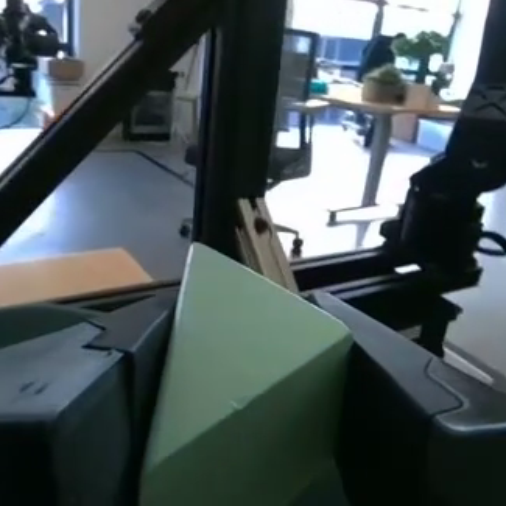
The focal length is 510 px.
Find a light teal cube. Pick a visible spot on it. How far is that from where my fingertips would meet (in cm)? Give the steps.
Where the fingertips would meet: pixel (244, 319), depth ≈ 11.0 cm
Light teal cube: pixel (243, 366), depth ≈ 8.1 cm
Forward = object depth - fingertip depth = 8.1 - 11.0 = -2.9 cm
Right of the fingertips ≈ -0.3 cm
Down from the fingertips ≈ 0.3 cm
Distance = √(forward² + right² + down²) = √((-2.9)² + (-0.3)² + 0.3²) = 2.9 cm
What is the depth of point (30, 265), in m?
0.437
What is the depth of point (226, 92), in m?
0.277
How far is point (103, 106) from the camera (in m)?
0.250
